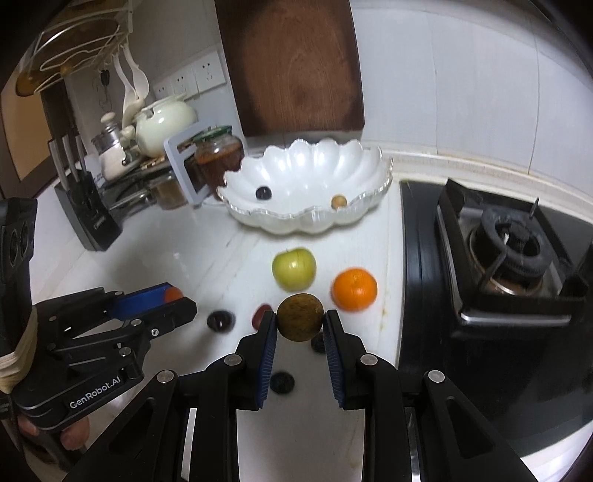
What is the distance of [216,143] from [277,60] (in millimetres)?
204

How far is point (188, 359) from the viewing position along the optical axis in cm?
21.2

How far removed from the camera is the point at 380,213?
33.4 centimetres

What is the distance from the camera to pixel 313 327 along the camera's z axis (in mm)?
113

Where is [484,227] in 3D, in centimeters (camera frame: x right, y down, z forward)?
(21.9, -3.3, 20.5)

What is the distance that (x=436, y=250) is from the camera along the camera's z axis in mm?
256

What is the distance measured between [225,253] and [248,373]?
279 mm

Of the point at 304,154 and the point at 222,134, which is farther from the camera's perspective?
the point at 304,154

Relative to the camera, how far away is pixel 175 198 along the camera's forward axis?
1.537ft

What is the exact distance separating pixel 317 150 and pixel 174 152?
0.949 ft

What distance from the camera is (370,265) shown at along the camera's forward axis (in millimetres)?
266

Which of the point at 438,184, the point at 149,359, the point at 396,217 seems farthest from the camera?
the point at 438,184

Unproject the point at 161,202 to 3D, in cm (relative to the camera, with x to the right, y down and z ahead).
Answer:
(-33.8, -12.8, 47.7)

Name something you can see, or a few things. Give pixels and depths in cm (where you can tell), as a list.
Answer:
- round brownish-green fruit (300, 322): 11.3 cm
- knife block (86, 208)
- black gas stove (511, 259)

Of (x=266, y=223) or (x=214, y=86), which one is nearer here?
(x=266, y=223)

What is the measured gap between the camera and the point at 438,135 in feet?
1.151

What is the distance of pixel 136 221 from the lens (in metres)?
0.503

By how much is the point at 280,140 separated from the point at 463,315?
0.488 meters
